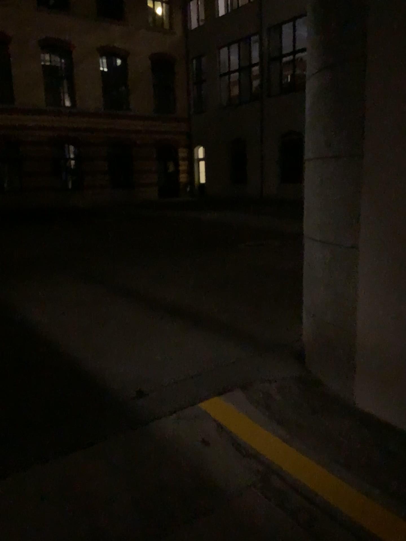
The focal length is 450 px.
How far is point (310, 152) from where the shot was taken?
2.89 metres

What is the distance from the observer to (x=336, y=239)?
272 cm

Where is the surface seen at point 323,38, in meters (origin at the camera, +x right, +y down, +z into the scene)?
(0.71, -1.32, 2.64)

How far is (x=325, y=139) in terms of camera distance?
8.82ft

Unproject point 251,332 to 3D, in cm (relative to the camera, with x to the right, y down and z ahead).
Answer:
(44, 60, 405)

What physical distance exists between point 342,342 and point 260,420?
0.69m

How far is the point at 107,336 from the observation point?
13.6 feet

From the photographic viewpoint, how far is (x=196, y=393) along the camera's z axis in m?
2.94

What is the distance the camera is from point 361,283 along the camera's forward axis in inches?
101

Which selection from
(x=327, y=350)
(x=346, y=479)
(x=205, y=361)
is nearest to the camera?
(x=346, y=479)

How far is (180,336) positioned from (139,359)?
578 mm

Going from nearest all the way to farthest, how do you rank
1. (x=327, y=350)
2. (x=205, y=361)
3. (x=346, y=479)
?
(x=346, y=479) < (x=327, y=350) < (x=205, y=361)

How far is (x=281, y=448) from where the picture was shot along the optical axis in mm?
2357

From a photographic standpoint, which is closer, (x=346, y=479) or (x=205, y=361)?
(x=346, y=479)

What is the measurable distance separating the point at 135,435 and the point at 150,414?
218 mm

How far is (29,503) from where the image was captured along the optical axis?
2.01m

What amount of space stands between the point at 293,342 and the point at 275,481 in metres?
1.77

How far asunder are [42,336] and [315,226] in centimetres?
274

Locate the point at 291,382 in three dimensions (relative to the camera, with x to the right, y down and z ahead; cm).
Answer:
(60, 79, 304)

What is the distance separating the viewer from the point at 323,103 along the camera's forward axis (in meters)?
2.68

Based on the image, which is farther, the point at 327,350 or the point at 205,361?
the point at 205,361

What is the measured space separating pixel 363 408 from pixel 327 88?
1866 millimetres
